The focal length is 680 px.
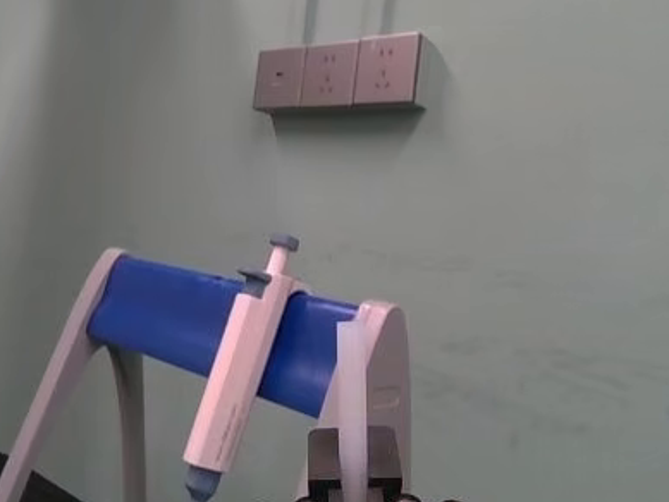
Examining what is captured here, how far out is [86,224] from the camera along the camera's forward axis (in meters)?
1.221

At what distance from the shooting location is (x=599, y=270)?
2.271ft

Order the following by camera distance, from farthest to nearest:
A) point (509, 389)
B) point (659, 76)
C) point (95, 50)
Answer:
point (95, 50)
point (509, 389)
point (659, 76)

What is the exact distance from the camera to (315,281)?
0.900 m

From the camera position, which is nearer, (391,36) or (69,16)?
(391,36)

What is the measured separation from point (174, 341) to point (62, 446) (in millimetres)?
852

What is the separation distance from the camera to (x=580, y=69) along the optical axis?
2.357 feet

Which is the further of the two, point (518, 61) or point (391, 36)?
point (391, 36)

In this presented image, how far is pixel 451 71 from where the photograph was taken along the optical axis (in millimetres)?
808

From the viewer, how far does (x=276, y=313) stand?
0.412 metres

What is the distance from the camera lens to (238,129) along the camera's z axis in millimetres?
1009

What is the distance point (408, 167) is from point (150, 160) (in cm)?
50.2

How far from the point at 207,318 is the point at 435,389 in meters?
0.392

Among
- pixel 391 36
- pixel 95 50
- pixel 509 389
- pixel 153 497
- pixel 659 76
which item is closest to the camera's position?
pixel 659 76

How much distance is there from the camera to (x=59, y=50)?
4.395ft

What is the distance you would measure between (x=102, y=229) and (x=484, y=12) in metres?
0.755

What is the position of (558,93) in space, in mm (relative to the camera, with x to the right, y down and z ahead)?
(242, -171, 730)

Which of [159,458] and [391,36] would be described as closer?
[391,36]

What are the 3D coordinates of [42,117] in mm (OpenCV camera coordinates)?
(-600, -274, 1350)

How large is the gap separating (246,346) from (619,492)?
1.477ft

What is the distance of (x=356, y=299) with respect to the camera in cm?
86.1

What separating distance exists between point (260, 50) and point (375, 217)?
33.7 centimetres

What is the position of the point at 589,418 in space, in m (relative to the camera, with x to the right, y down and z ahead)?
(0.250, 0.164, 0.687)
